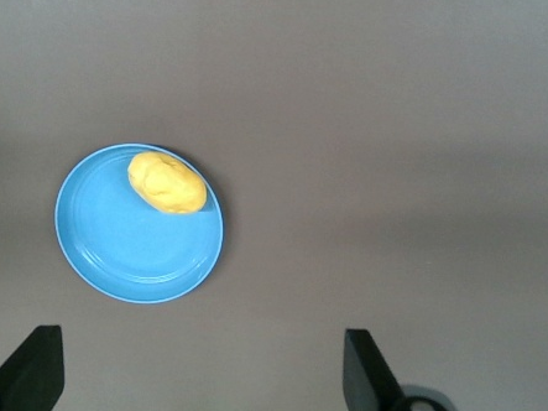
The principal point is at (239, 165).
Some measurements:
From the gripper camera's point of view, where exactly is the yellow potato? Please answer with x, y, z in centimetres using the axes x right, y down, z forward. (-8.3, 1.4, 50.3)
